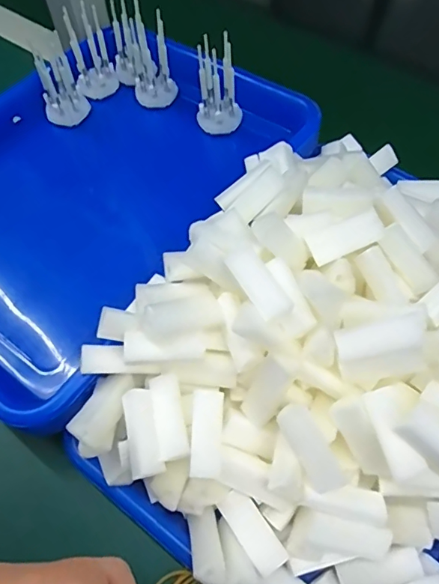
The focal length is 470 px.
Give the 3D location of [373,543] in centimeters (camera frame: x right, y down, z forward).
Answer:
(8.3, 13.5, 25.7)

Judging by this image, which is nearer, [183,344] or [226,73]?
[183,344]

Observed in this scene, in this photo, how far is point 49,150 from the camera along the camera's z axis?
45.1cm

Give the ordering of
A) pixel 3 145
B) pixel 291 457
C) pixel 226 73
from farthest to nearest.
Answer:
pixel 3 145
pixel 226 73
pixel 291 457

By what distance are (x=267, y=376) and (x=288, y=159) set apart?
16.2 centimetres

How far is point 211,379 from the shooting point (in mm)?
284

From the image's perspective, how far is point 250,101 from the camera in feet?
1.337

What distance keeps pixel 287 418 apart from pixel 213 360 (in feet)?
0.181

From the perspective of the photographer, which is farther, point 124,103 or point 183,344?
point 124,103

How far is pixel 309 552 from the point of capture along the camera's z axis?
0.841 ft

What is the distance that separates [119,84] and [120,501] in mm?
371

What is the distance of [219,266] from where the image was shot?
0.273m

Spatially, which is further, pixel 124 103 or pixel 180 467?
pixel 124 103

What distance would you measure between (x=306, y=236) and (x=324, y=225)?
13 millimetres

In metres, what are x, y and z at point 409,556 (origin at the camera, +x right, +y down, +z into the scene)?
(0.103, 0.143, 0.258)

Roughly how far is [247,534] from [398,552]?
82 mm

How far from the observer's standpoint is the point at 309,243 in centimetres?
29.6

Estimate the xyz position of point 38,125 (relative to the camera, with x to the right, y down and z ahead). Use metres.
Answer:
(-0.166, -0.153, 0.432)

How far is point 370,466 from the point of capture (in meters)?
0.262

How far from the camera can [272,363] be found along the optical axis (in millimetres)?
261

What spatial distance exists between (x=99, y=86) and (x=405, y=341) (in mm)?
361

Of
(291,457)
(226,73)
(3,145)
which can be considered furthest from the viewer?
(3,145)

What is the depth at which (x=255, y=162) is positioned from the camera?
33.4cm
